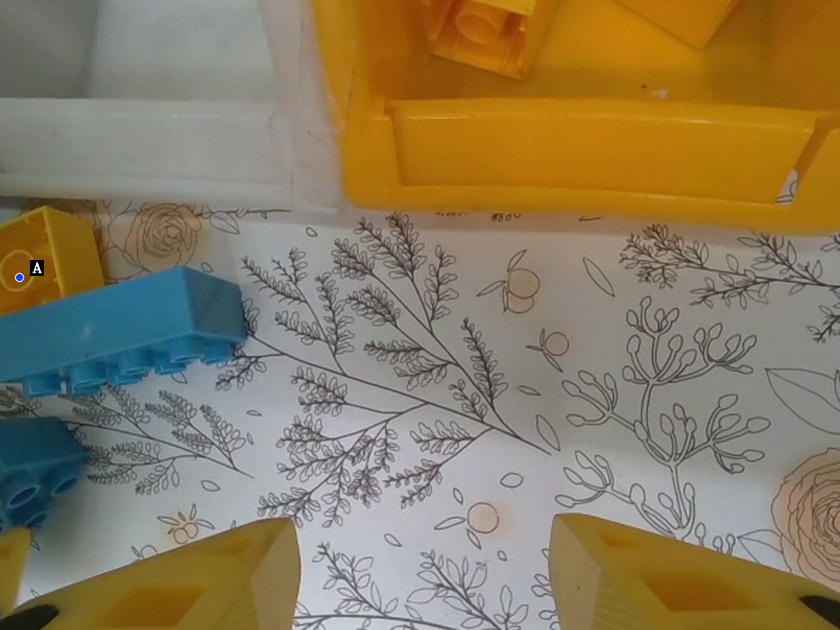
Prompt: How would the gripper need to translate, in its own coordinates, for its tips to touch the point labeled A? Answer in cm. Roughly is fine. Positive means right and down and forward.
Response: -12, -2, 9

